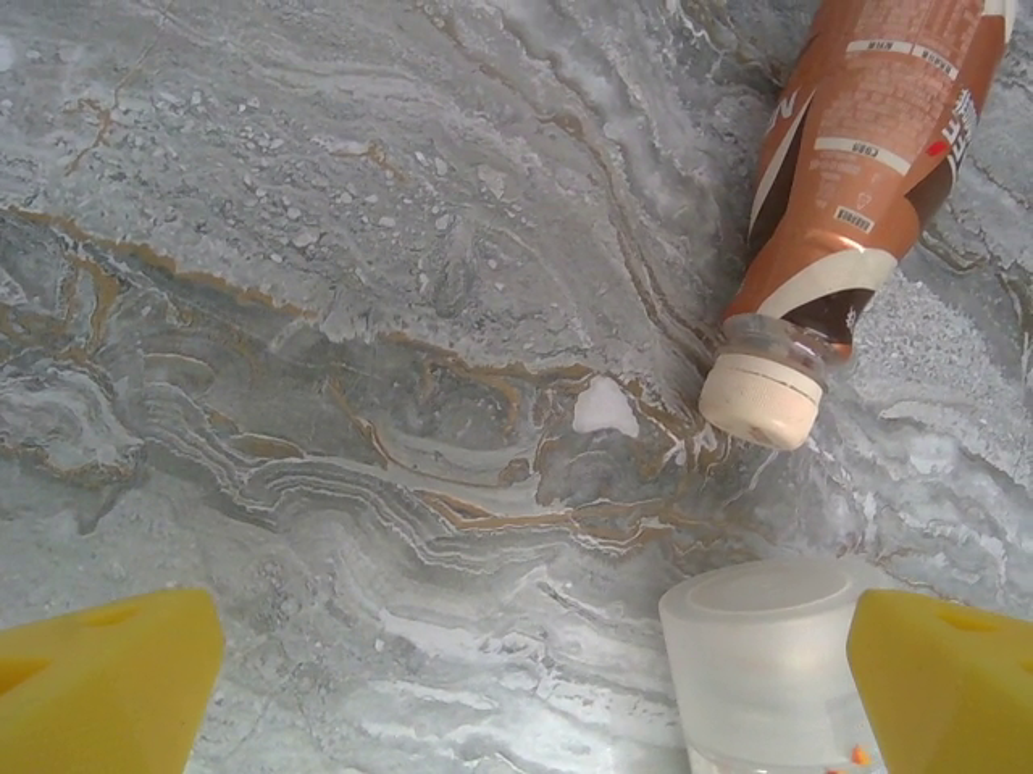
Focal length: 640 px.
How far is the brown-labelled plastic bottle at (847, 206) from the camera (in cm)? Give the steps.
Real span ≈ 4.9 cm
Edge pixels: (758, 171), (919, 235)
Span in pixels = √((919 − 758)² + (235 − 171)²) = 173 px
Distance = focal length × real span / span in pixels = 640 × 4.9 / 173 = 18.1 cm
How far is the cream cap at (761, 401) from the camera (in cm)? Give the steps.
Real span ≈ 3.1 cm
Edge pixels: (706, 383), (813, 418)
Span in pixels = √((813 − 706)² + (418 − 383)²) = 113 px
Distance = focal length × real span / span in pixels = 640 × 3.1 / 113 = 17.6 cm
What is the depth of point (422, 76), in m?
0.185
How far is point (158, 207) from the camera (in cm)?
15.7
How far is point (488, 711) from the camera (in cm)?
16.5
